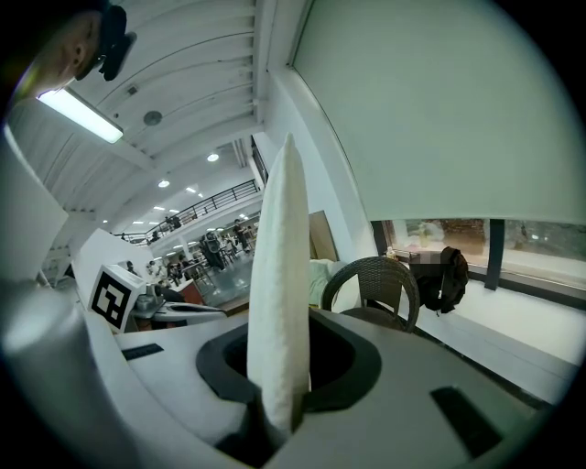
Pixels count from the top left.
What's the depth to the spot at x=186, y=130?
I'd estimate 143.3 centimeters.
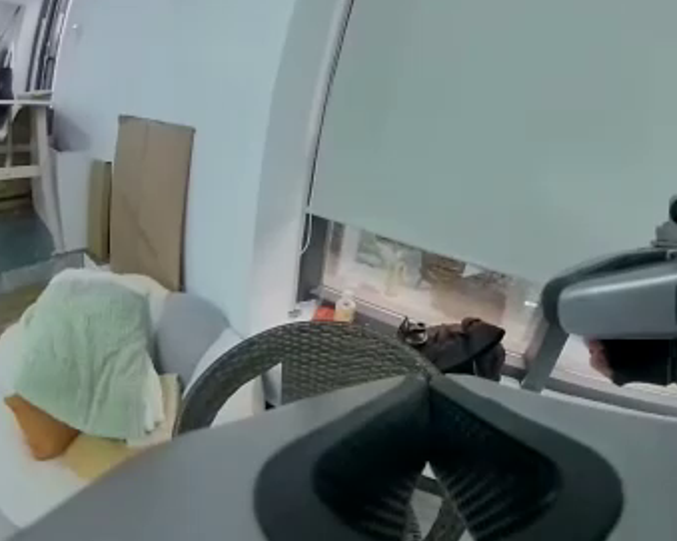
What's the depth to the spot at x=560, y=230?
I'd estimate 65.2 centimeters.
